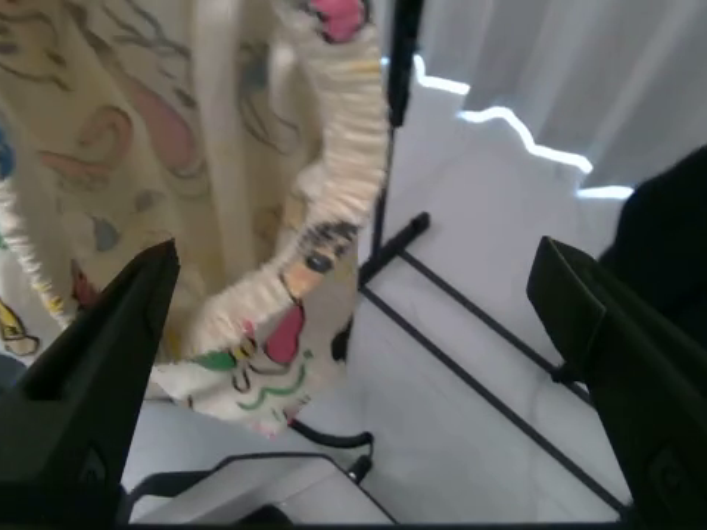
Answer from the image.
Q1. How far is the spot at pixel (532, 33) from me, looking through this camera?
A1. 1.214 metres

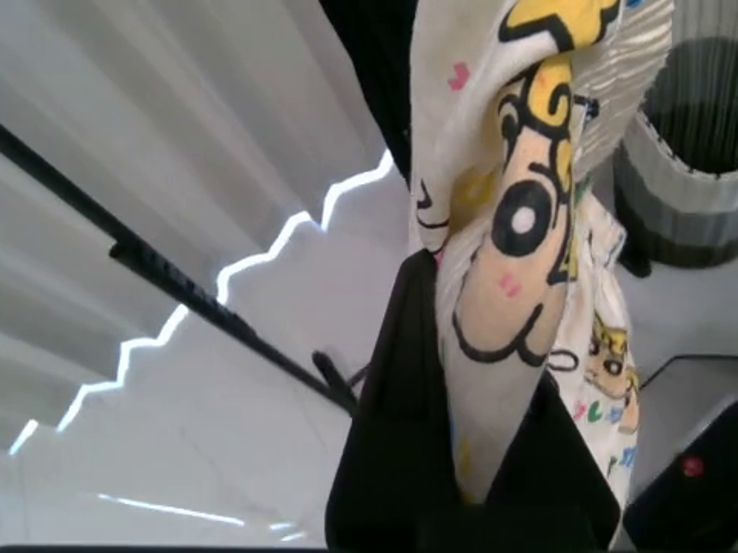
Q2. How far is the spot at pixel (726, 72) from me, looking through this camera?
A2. 0.990 metres

